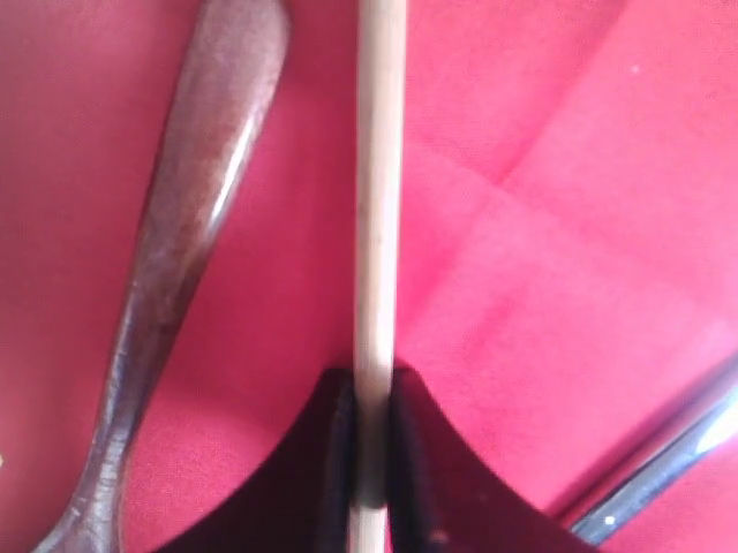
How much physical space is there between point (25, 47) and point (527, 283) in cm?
10.1

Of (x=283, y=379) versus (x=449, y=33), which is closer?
(x=449, y=33)

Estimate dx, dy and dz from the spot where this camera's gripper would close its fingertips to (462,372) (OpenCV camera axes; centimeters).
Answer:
(1.9, -0.8, 0.1)

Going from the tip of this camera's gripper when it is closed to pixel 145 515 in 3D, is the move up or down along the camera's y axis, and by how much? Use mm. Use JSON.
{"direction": "down", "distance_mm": 25}

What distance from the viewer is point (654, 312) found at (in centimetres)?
11.8

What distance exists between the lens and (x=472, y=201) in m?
0.108

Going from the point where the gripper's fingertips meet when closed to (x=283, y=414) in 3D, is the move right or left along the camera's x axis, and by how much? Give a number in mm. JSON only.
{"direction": "left", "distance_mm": 19}

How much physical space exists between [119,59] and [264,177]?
3.1cm

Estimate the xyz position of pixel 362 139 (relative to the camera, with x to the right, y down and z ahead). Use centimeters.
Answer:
(-0.1, -1.9, 9.5)

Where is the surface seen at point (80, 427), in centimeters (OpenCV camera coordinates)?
(-6.1, 3.7, 12.2)

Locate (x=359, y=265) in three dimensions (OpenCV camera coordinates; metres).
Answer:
(-0.001, 0.002, 0.101)

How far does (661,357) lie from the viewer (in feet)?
0.398

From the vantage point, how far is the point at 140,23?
0.097m

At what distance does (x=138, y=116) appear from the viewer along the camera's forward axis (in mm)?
102

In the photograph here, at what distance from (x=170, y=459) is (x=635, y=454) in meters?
0.103

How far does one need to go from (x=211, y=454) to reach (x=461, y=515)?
0.074m

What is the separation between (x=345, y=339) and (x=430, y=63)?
0.183 ft

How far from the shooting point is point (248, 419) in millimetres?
122

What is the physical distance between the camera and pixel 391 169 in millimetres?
95

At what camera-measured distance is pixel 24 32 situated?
0.096 metres

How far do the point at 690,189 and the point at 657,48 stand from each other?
0.027 m

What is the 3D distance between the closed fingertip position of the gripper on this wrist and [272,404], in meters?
0.022

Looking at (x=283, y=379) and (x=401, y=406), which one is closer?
(x=401, y=406)

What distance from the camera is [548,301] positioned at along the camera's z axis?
0.381 feet
